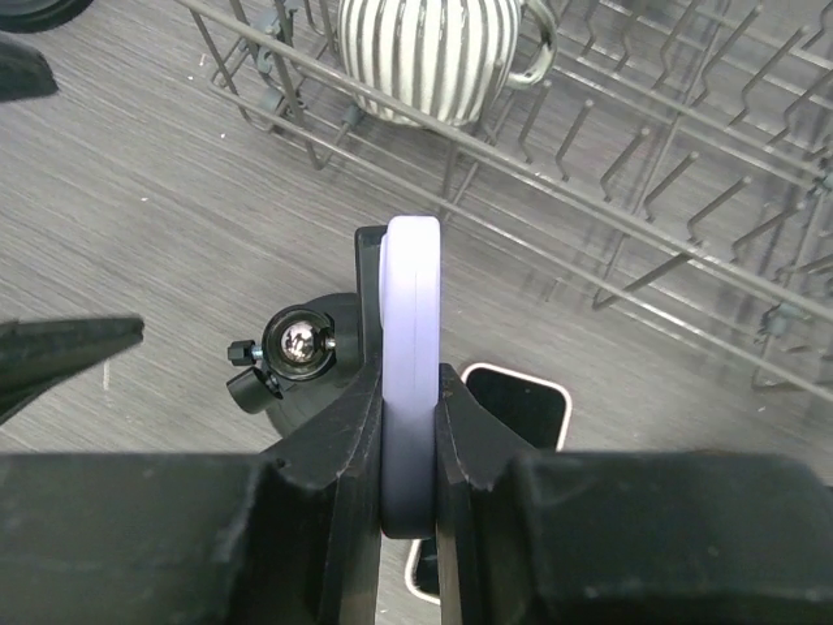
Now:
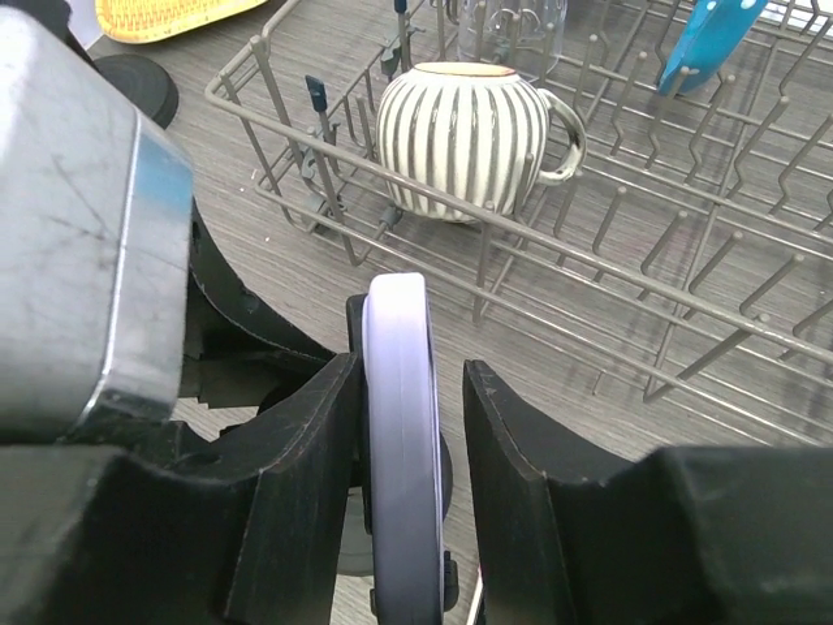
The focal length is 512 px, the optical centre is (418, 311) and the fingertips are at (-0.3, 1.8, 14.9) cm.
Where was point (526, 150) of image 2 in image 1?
[496, 54]
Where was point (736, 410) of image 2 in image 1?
[671, 320]
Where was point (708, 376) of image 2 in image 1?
[652, 286]
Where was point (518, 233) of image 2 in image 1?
[486, 153]
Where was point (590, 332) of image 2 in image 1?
[548, 242]
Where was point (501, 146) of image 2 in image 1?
[471, 49]
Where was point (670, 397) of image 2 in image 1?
[617, 306]
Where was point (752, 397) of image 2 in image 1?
[689, 305]
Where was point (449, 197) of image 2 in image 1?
[416, 112]
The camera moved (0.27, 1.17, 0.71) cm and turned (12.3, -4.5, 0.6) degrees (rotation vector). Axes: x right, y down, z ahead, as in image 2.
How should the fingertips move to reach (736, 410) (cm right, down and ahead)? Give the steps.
Same point in image 1: (671, 320)
Lens distortion: small, but the point shifts too little to triangulate reliably
Depth ≈ 26.9 cm
Right of the camera ≈ 16.9 cm
Down from the camera ≈ 5.3 cm
Offset = (right, down, depth) - fingertips = (16.9, 5.3, 26.9) - (-0.3, 1.8, 14.9) = (17.2, 3.5, 12.0) cm
Between the fingers? no
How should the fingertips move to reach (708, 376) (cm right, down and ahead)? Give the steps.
Same point in image 1: (652, 286)
Lens distortion: small, but the point shifts too little to triangulate reliably
Depth ≈ 31.3 cm
Right of the camera ≈ 18.0 cm
Down from the camera ≈ 4.0 cm
Offset = (right, down, depth) - fingertips = (18.0, 4.0, 31.3) - (-0.3, 1.8, 14.9) = (18.3, 2.2, 16.4) cm
Between the fingers? no
